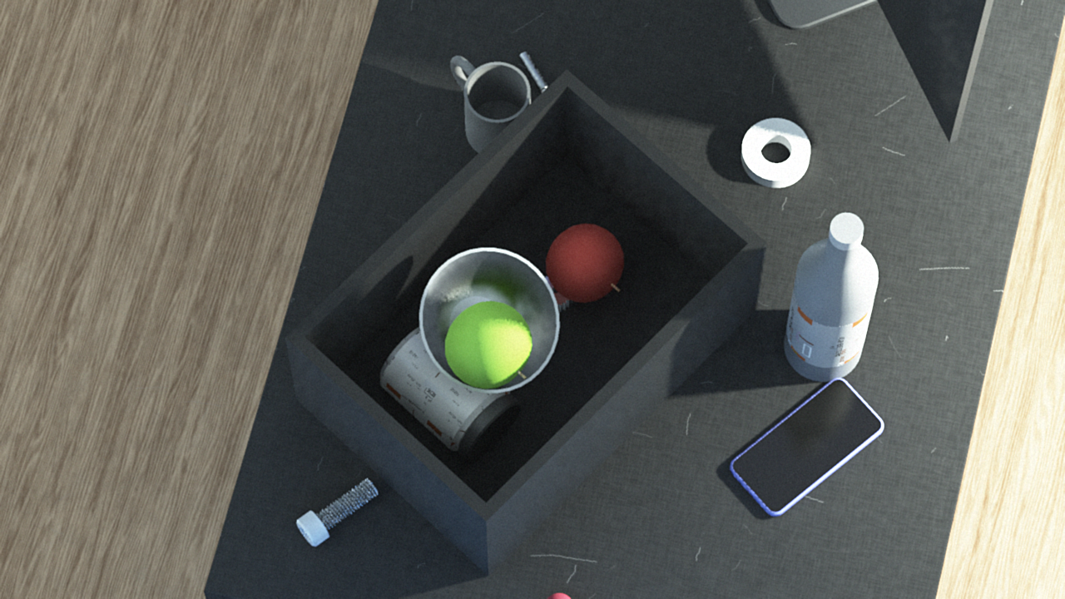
Between the point at [1035, 390] and the jar at pixel [447, 401], which is further from where the shot was taken?
A: the jar at pixel [447, 401]
B: the point at [1035, 390]

B: the point at [1035, 390]

the depth at the phone at pixel [806, 447]?
A: 5.79 m
B: 9.34 m
C: 3.58 m
D: 15.09 m

C: 3.58 m

Not the pixel distance, the real one: how far is the mug at pixel [490, 98] from the point at [834, 240]?
A: 0.30 m
B: 0.50 m
C: 0.18 m
D: 0.10 m

B: 0.50 m

What depth does the camera see the point at [648, 419] at?
A: 0.41 m
B: 1.75 m
C: 3.60 m
D: 0.85 m

C: 3.60 m

Compute the depth of the mug at pixel [490, 98] in camera coordinates.
A: 1.40 m
B: 3.71 m
C: 0.86 m
D: 2.28 m

B: 3.71 m

How far back from the lens is the point at [1037, 284]?
A: 1.15 m
B: 4.36 m
C: 2.24 m
D: 8.50 m

B: 4.36 m

How far from the camera would you say the bottle at pixel [831, 303] is?
A: 5.77 m
B: 16.26 m
C: 3.43 m
D: 9.68 m

C: 3.43 m

Q: distance between the bottle at pixel [831, 303] and the phone at pixel [806, 447]?
A: 0.20 m
B: 0.30 m
C: 0.62 m
D: 0.43 m

A: 0.20 m

